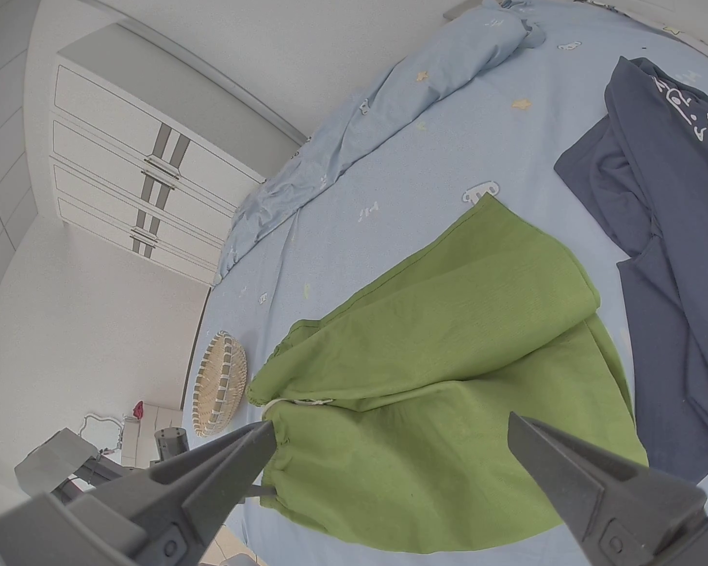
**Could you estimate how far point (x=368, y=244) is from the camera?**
The distance from the camera to point (x=368, y=244) is 43.5 centimetres.

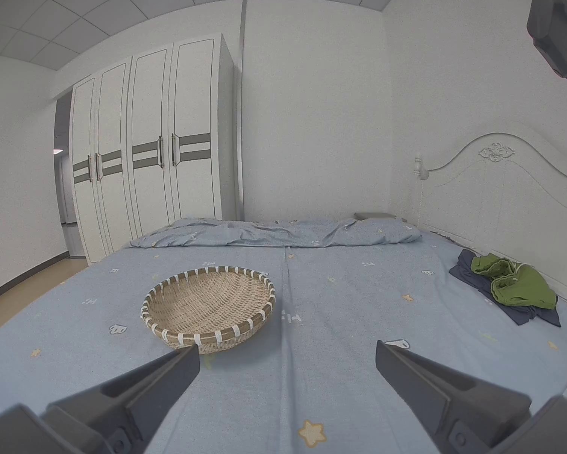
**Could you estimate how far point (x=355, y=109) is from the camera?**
The distance from the camera to point (x=355, y=109) is 176.4 centimetres.

